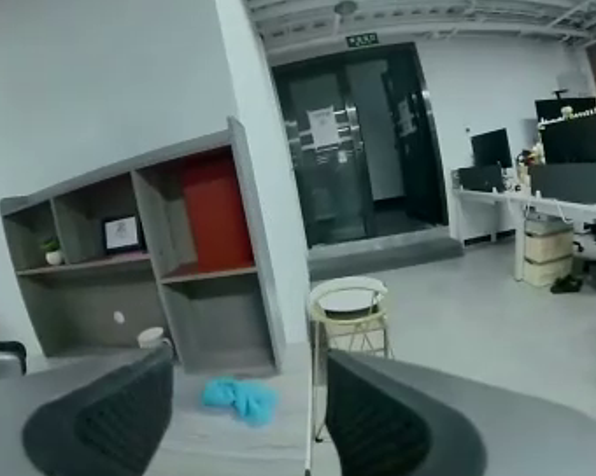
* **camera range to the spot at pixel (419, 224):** 357.0 centimeters
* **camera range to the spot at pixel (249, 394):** 52.1 centimeters
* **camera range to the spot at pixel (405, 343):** 178.5 centimeters
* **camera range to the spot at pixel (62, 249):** 58.1 centimeters
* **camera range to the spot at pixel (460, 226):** 330.3 centimeters
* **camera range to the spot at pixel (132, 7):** 54.6 centimeters
